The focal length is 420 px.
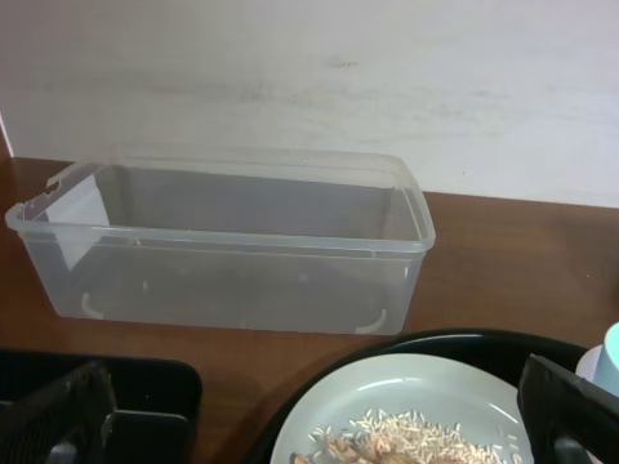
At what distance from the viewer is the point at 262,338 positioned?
0.343m

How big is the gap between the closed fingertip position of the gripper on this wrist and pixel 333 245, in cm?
19.5

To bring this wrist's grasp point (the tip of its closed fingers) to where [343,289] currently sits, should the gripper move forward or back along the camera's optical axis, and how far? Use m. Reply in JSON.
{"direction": "forward", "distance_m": 0.220}

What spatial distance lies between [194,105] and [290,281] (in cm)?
39.1

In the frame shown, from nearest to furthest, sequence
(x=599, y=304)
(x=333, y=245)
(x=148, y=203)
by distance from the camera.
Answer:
(x=333, y=245) < (x=599, y=304) < (x=148, y=203)

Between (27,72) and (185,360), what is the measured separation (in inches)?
20.97

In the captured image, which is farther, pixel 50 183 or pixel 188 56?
pixel 188 56

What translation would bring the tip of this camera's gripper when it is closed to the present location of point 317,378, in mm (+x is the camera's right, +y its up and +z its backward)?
(4, -63, -183)

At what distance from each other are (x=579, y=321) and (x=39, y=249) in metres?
0.457

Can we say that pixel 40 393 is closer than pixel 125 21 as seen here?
Yes

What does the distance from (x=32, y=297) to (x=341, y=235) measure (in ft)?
1.015

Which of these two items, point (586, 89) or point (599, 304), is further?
point (586, 89)

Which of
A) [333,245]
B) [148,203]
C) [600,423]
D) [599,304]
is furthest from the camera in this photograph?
[148,203]

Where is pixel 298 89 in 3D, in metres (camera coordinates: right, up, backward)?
(-0.015, 0.194, -0.570)

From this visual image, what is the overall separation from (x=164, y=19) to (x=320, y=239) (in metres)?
0.430

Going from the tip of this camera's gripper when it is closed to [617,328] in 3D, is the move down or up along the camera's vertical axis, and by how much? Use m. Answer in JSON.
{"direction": "down", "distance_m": 0.021}

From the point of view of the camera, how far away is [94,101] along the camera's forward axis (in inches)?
24.21

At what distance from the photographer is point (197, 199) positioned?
0.477 meters

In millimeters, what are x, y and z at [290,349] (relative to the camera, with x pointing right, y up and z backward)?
(-15, -94, -333)

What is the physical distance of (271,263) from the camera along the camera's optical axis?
0.987 feet

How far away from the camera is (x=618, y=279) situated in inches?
17.14

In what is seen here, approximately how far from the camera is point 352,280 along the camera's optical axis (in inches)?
12.14

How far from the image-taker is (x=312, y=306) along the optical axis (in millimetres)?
328

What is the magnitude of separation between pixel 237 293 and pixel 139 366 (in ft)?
0.289

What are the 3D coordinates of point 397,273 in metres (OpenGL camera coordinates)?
(0.064, -0.030, -0.303)

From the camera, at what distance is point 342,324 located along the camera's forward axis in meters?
0.339

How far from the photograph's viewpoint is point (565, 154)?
56.5 cm
